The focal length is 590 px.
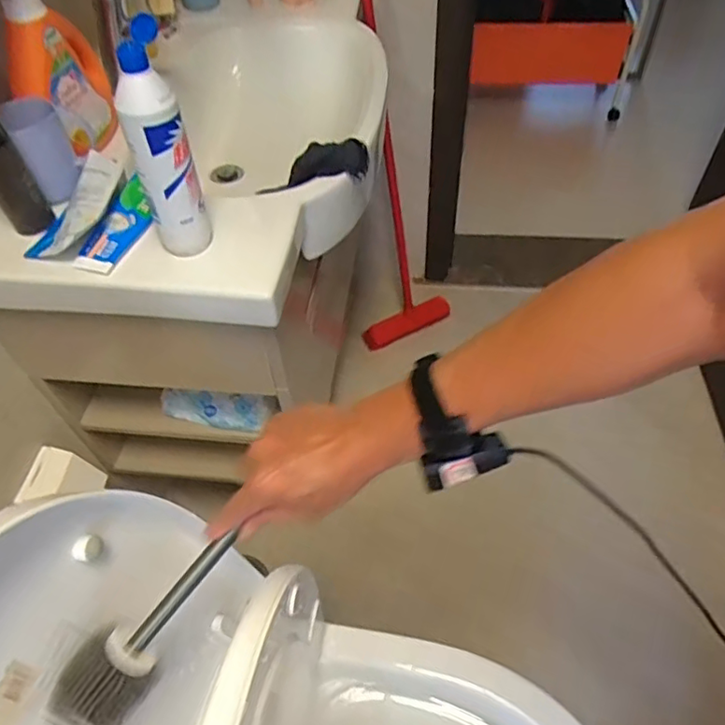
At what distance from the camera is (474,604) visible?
1.166m

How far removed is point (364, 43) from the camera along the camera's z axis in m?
1.051

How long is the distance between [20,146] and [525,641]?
3.787 feet

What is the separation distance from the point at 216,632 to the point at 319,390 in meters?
0.937

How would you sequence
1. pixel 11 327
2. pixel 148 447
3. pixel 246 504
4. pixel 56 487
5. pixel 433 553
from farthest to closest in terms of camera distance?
pixel 433 553
pixel 148 447
pixel 56 487
pixel 11 327
pixel 246 504

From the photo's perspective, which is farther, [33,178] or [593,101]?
[593,101]

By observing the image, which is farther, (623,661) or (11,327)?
(623,661)

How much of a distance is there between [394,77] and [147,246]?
0.883 meters

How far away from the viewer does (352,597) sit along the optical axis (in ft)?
3.913

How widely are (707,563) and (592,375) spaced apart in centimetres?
110.6

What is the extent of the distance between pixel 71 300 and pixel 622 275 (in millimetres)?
621

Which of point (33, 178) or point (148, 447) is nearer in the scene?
point (33, 178)

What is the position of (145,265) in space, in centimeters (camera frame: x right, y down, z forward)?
(-25.4, -11.3, 68.4)

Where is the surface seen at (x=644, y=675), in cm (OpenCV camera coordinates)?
(50.0, 55.6, 103.9)

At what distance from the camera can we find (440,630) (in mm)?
1167

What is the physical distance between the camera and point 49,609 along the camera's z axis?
0.472 m

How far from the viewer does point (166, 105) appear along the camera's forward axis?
56.2 cm

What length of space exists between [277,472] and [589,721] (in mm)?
957

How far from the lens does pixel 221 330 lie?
0.742m

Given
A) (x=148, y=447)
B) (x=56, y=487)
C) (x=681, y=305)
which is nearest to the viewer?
(x=681, y=305)

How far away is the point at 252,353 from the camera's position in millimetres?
774

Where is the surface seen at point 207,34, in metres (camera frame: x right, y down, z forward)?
(-0.281, -0.597, 1.065)

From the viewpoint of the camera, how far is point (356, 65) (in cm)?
107.5
